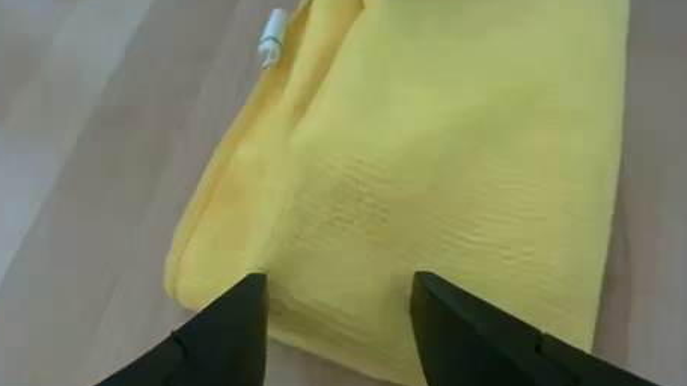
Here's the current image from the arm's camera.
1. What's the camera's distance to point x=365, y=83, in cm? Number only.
13.1
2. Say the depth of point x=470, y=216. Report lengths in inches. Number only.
4.7
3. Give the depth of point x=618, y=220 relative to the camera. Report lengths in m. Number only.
0.142
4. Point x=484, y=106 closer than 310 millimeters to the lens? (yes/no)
Yes.
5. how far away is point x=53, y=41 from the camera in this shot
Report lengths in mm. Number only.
231
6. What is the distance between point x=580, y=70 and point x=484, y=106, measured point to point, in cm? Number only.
2.9
